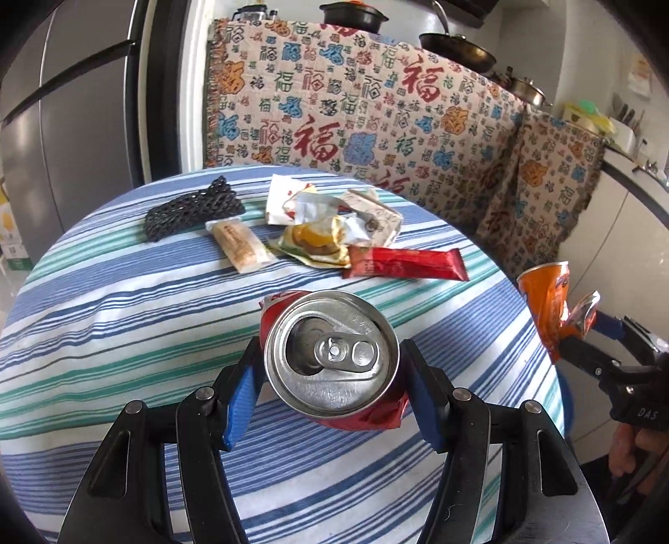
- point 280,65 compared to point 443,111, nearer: point 280,65
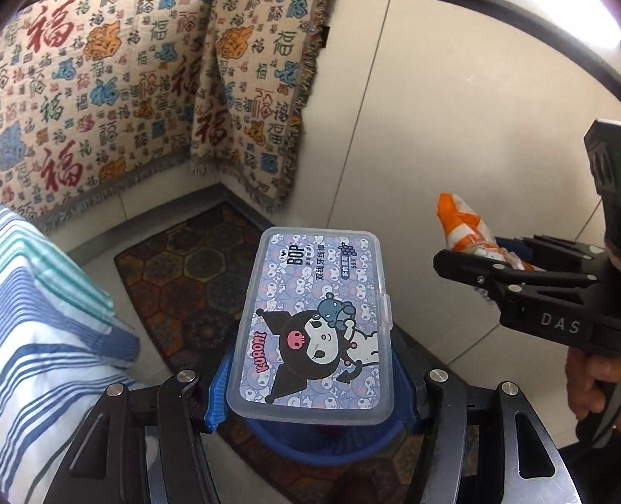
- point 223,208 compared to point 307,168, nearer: point 307,168
